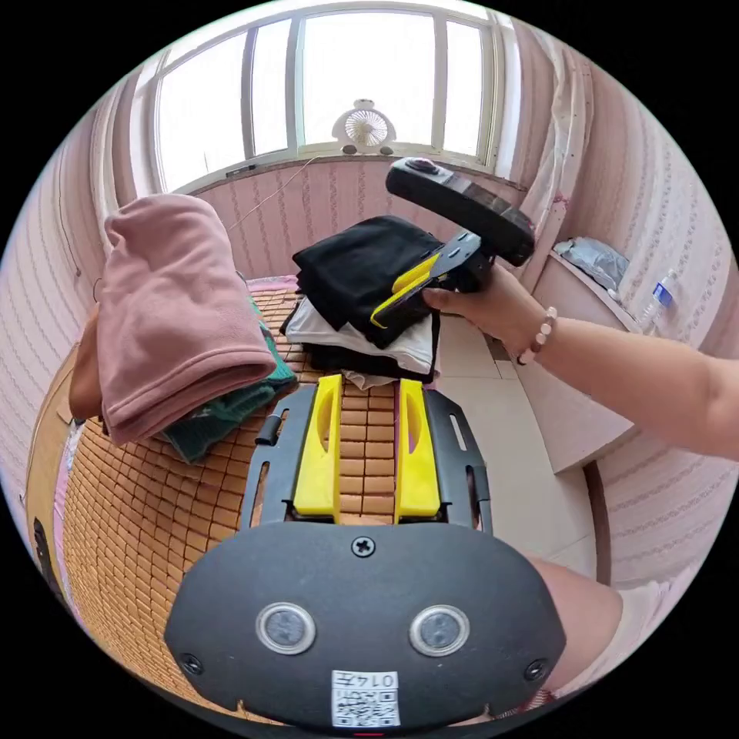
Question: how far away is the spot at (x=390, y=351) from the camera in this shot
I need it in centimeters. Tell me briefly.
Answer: 40.0 cm from the camera.

